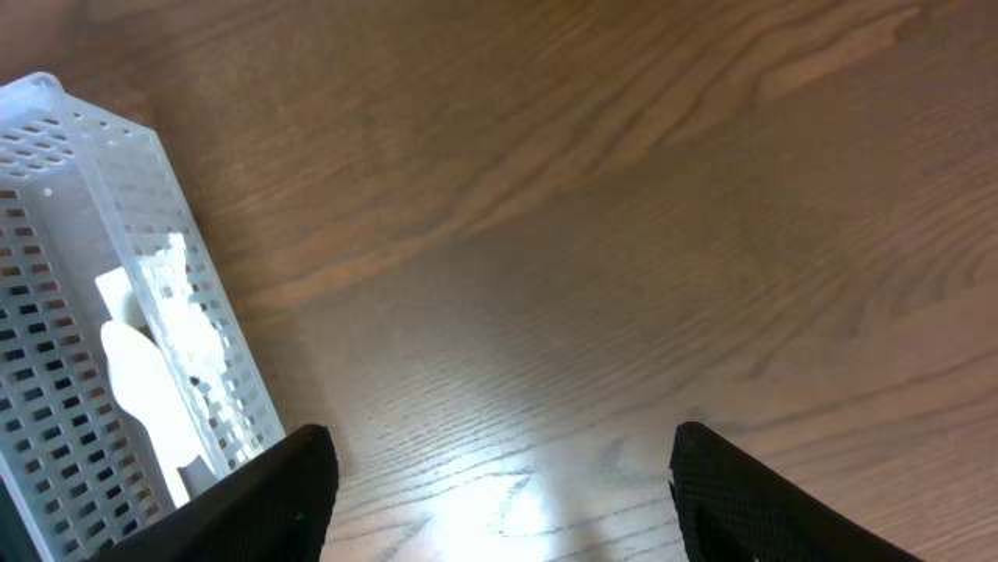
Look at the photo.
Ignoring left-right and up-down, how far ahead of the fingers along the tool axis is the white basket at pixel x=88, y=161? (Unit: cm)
20.4 cm

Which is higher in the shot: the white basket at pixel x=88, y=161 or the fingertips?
the white basket at pixel x=88, y=161

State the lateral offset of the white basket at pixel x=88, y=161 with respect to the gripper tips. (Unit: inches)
left by 8.9 in

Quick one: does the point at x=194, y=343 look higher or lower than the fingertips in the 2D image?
higher

